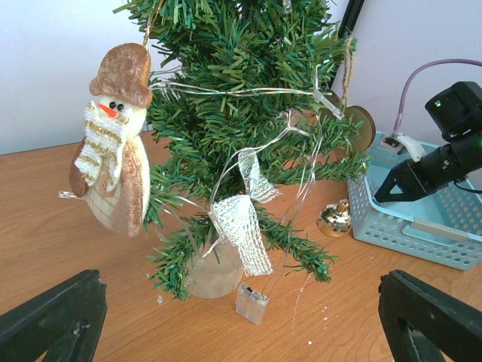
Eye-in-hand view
Operator: Which side of the frame, left or right, would you cut away to lose the small gold bell near 334,222 while keeping the tree near 230,44?
A. left
B. right
Robot: B.
Operator: If the small gold bell near 334,222 were knocked directly away from the tree near 230,44, would it slide toward the left or right edge of the picture?
A. right
B. left
Robot: A.
Operator: If two balls were rolled at equal speed straight from the camera, one to the tree near 230,44 and one to the small gold bell near 334,222, which object would be hit later, the tree near 230,44 or the small gold bell near 334,222?
A. the tree
B. the small gold bell
Robot: B.
Operator: Which of the tree near 230,44 or the small gold bell near 334,222 could a straight wire from the camera reach using the shorter length?
A. the small gold bell
B. the tree
Robot: B.
